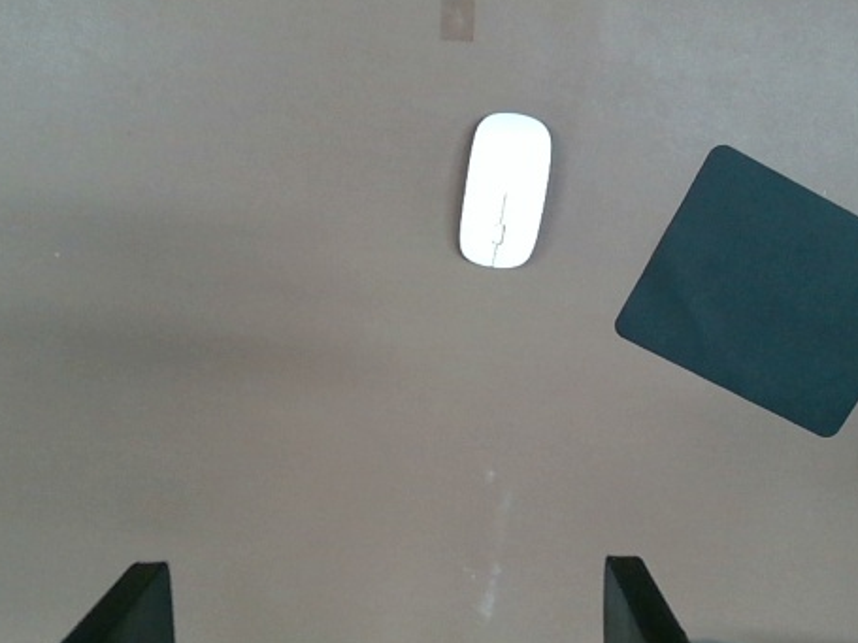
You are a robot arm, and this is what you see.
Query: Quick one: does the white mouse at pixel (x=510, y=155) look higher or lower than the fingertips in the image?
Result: higher
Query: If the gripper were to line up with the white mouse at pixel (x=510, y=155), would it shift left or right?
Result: right
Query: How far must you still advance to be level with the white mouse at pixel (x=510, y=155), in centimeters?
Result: 37
